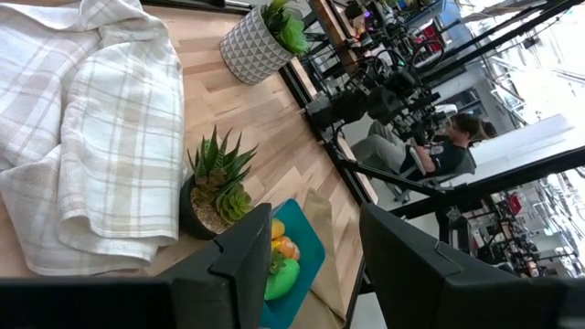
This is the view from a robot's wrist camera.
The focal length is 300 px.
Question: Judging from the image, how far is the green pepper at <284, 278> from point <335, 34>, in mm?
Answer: 1552 mm

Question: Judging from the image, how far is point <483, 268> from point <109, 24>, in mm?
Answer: 514 mm

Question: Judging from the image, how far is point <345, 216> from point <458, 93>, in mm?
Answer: 4810 mm

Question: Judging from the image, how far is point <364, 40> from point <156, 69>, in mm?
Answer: 1739 mm

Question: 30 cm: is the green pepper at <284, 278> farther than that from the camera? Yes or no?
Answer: yes

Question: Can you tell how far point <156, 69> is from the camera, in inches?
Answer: 18.2 in

